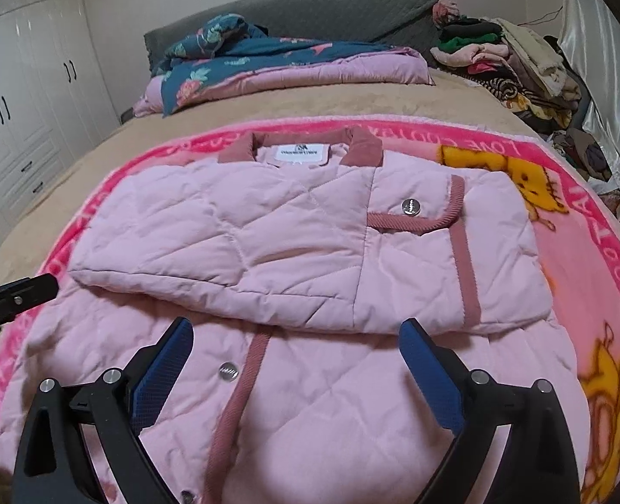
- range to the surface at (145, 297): 21.0 cm
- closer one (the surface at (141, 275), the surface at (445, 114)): the surface at (141, 275)
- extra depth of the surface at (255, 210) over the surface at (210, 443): 8.3 cm
